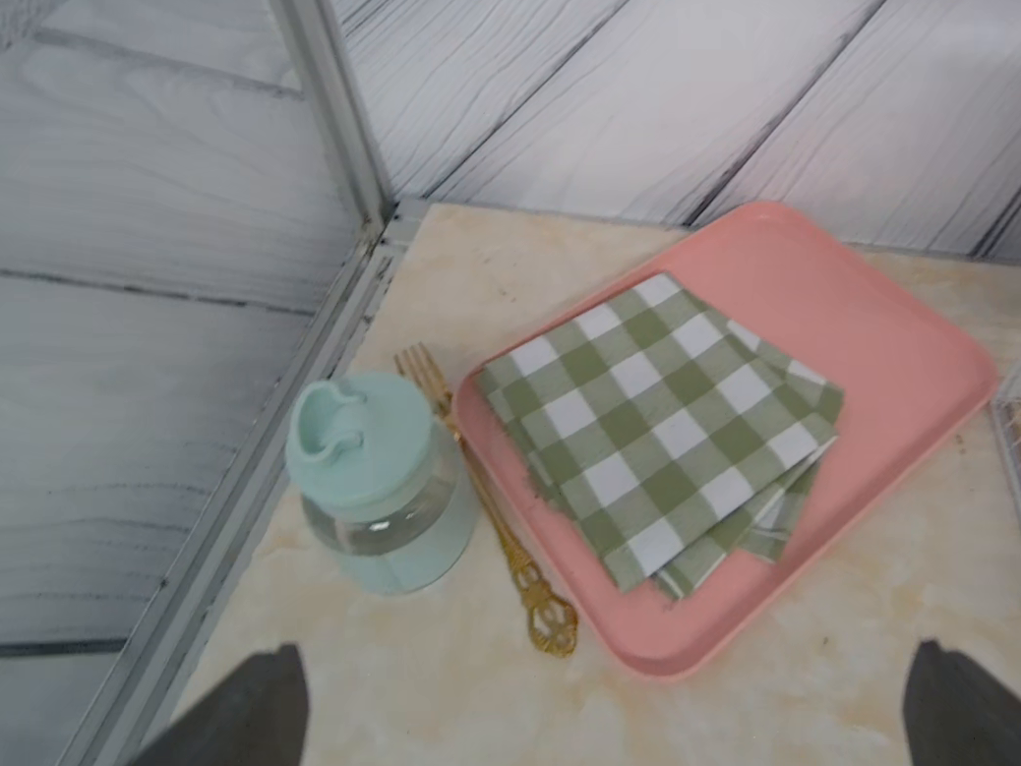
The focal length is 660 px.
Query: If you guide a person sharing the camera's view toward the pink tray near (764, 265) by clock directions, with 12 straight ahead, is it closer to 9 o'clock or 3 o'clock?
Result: 3 o'clock
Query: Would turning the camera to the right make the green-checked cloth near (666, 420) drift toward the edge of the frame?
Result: no
